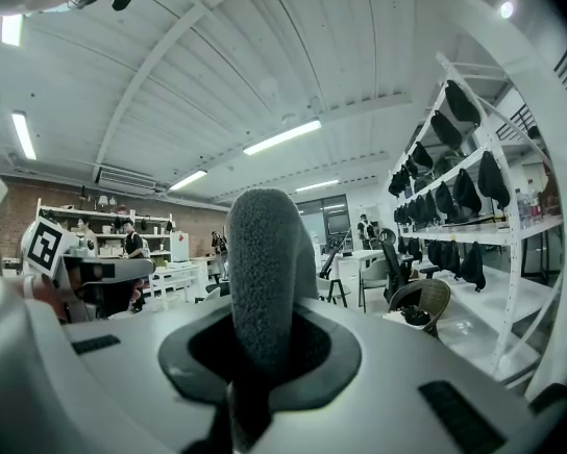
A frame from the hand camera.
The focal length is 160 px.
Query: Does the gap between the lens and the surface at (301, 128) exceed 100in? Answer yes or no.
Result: no
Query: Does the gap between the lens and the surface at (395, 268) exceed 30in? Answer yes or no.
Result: yes
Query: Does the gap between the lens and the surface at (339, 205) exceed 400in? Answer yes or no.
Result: no
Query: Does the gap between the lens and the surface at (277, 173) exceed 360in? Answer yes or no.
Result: no
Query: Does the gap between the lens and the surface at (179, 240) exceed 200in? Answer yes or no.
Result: no
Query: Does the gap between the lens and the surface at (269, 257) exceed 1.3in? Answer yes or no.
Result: yes
